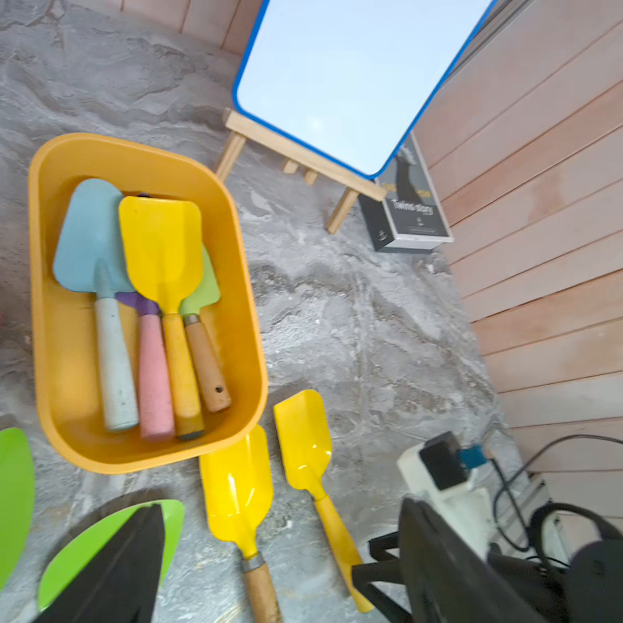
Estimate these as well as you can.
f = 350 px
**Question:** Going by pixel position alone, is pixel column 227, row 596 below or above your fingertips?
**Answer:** Below

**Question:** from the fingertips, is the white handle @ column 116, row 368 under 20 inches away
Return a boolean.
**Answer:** True

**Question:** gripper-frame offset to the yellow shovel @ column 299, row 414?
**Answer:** 0.7 inches right, then 6.3 inches down, then 8.6 inches forward

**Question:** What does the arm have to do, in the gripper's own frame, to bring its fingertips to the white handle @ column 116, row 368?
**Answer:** 5.1 inches left, then 2.7 inches down, then 6.5 inches forward

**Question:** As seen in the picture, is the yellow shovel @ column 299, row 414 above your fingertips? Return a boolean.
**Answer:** True

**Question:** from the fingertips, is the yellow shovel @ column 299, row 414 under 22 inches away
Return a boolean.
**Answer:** True

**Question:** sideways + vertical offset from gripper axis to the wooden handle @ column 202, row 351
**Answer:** 2.8 inches left, then 3.1 inches down

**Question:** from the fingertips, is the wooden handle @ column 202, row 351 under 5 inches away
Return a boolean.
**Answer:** False

